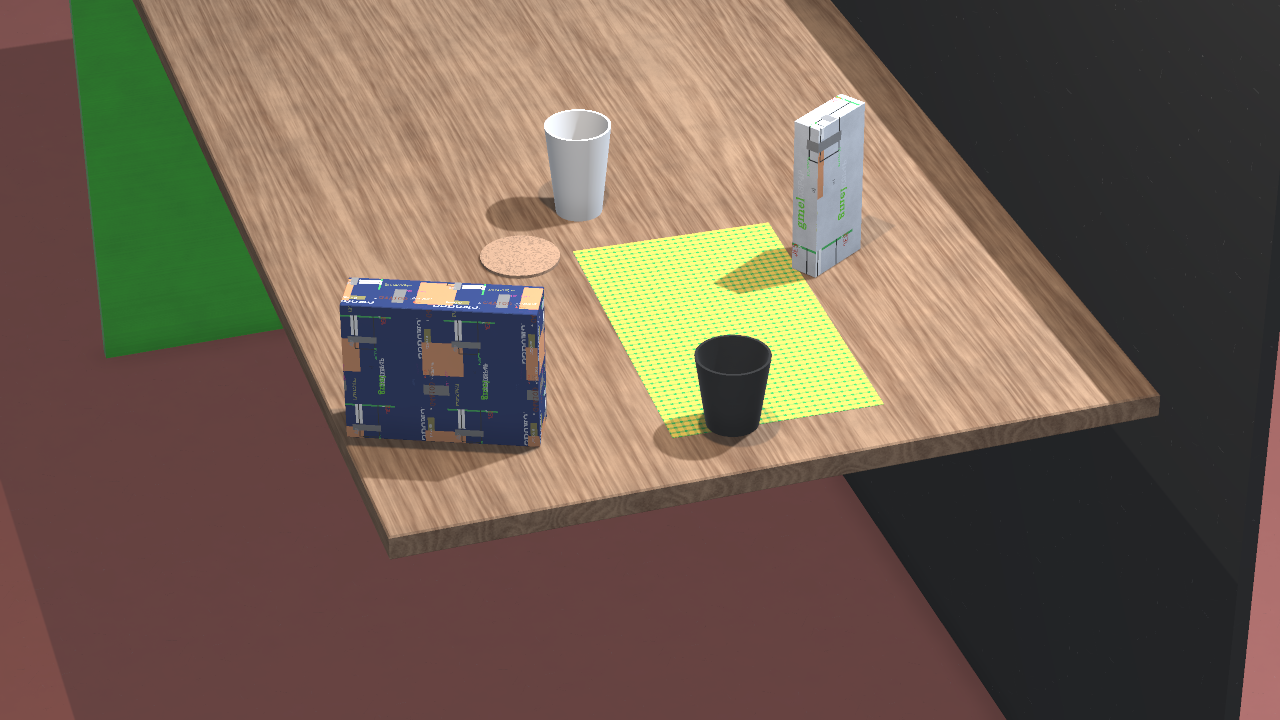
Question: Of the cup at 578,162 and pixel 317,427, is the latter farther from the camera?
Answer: yes

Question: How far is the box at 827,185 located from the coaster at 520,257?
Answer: about 0.37m

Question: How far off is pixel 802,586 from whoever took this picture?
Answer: about 5.18m

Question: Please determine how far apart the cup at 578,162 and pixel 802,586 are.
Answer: about 1.16m

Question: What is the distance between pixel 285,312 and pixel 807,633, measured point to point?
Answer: about 1.26m

